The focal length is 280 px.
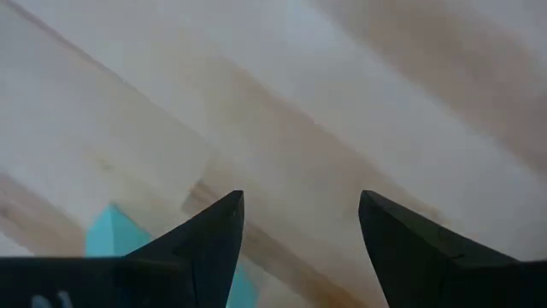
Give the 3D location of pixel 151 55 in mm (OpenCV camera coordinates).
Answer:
(-67, -54, 147)

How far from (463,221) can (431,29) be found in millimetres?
99

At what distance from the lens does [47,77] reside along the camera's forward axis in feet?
0.51

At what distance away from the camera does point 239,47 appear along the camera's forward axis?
0.14m

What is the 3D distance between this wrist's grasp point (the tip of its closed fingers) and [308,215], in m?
0.05

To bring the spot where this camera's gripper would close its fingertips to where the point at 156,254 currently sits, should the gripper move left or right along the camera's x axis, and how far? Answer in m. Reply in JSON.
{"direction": "left", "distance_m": 0.037}

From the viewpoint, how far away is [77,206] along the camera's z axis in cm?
17.0

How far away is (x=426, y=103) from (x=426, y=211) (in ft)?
0.18

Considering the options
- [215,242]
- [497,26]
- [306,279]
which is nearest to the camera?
[215,242]

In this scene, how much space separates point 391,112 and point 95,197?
17.6 cm

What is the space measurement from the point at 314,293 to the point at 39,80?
201mm

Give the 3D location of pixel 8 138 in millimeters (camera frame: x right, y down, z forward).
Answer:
(-163, -12, 166)

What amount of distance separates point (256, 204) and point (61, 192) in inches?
4.80

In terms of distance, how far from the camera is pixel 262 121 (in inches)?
5.80

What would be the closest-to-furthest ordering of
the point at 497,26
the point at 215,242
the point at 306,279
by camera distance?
the point at 215,242
the point at 497,26
the point at 306,279

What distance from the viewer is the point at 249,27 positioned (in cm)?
13.9

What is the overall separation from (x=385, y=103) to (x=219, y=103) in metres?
0.09

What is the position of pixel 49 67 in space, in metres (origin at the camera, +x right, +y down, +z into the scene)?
(-0.129, -0.051, 0.155)

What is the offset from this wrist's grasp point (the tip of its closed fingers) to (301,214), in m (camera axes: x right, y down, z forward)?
(0.003, 0.013, 0.046)

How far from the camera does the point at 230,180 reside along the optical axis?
0.511 ft

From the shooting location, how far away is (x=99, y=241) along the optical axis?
165 mm

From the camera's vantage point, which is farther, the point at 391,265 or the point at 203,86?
the point at 203,86

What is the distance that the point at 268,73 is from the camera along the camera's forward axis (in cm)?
14.2

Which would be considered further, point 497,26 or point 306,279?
point 306,279

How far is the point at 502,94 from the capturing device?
0.433 feet

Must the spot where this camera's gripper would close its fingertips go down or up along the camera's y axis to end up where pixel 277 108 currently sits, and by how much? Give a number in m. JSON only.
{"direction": "up", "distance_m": 0.044}

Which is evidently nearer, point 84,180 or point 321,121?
point 321,121
